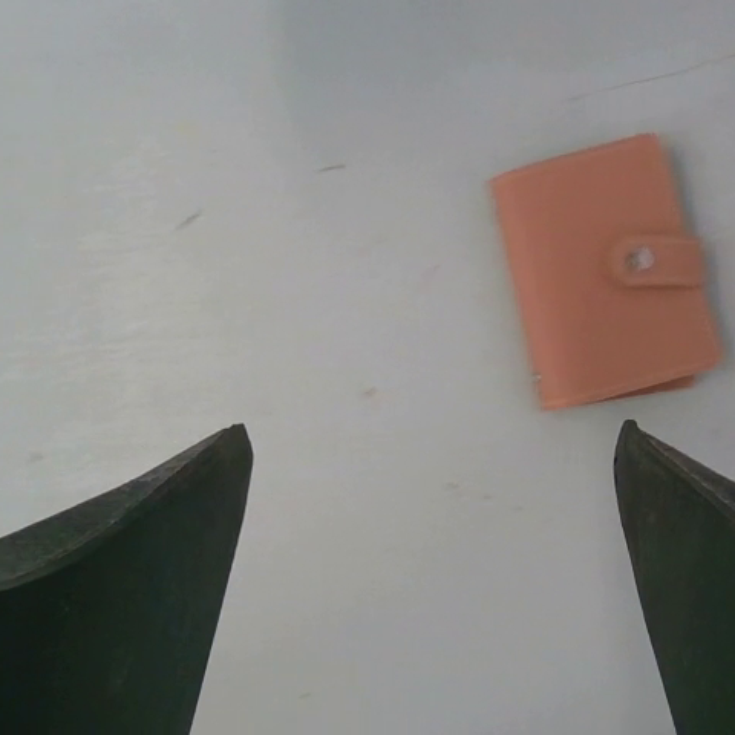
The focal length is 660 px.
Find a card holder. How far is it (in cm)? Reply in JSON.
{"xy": [605, 273], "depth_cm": 28.0}
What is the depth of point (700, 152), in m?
0.30
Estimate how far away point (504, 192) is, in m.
0.28
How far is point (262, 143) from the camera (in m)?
0.30
